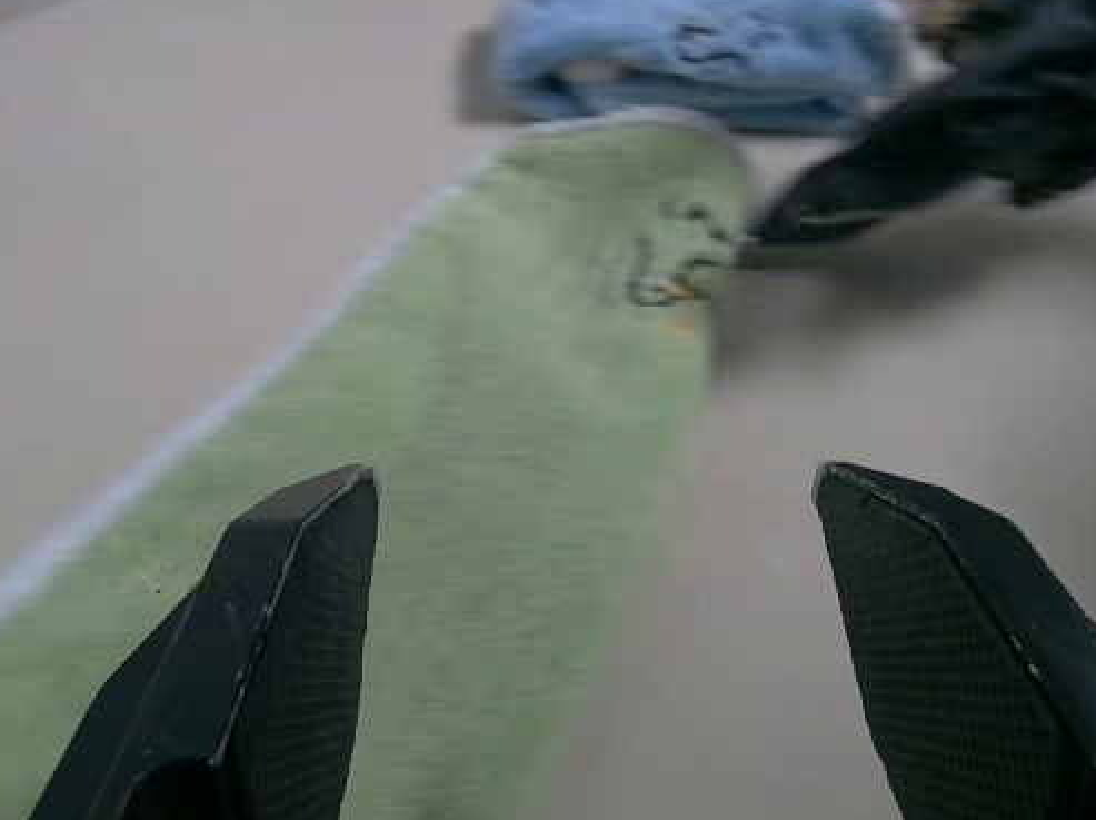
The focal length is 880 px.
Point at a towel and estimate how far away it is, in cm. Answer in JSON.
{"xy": [616, 21], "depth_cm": 36.3}
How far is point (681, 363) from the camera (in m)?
0.243
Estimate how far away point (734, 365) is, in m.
0.245
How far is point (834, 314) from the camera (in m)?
0.264
